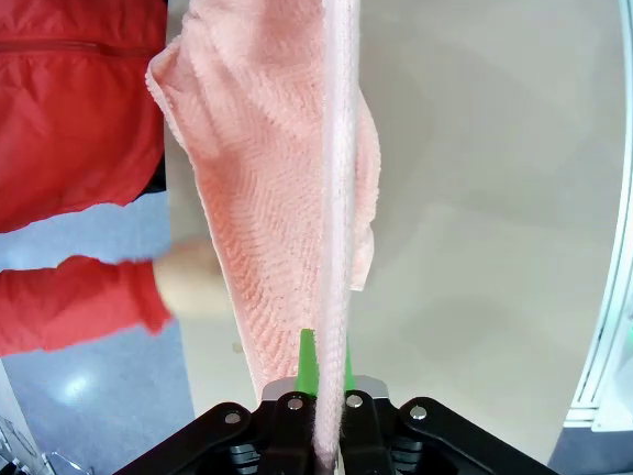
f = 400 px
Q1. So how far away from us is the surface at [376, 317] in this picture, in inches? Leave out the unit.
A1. 19.7

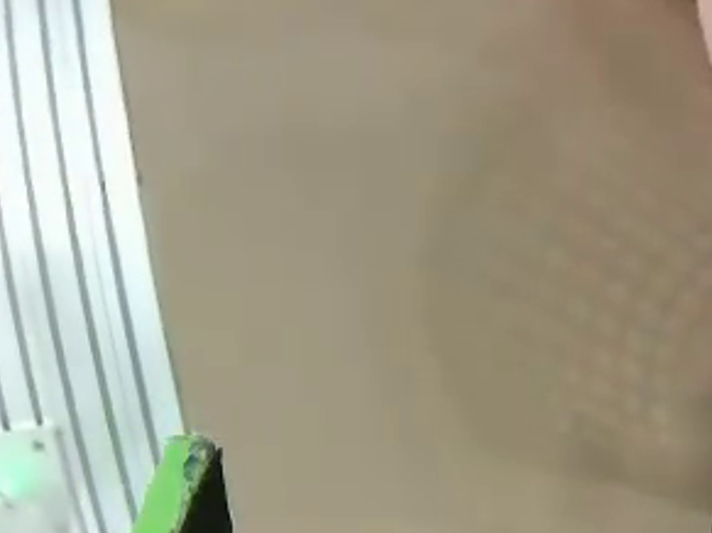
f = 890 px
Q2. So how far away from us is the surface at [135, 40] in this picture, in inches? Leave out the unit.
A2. 21.6

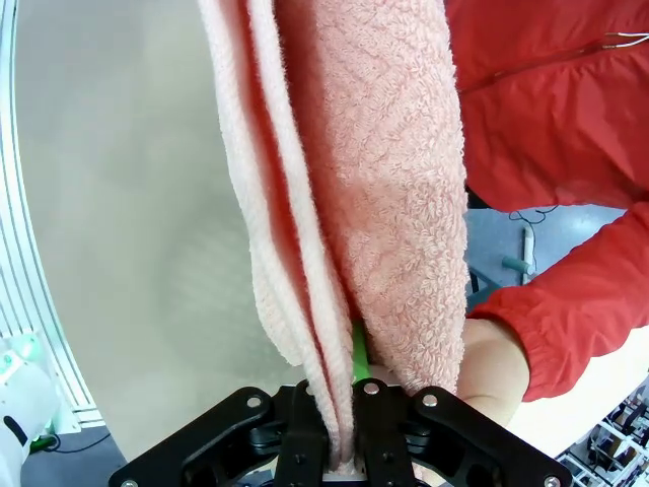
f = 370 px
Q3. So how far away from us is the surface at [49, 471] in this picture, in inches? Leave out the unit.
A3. 54.8

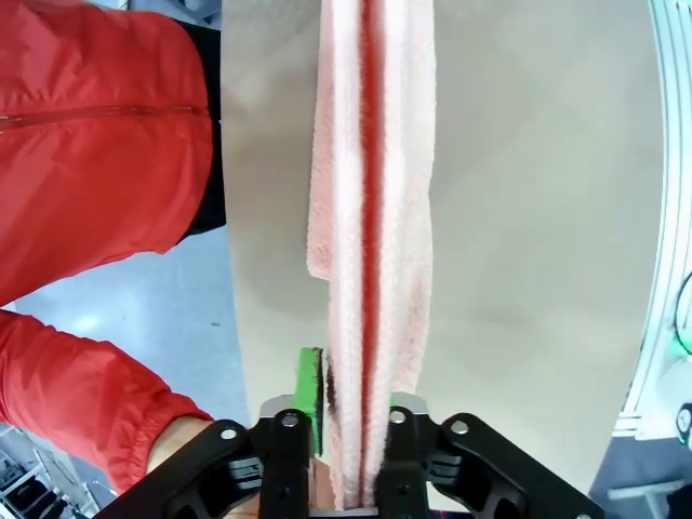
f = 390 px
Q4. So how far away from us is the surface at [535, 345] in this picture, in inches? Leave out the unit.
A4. 18.6

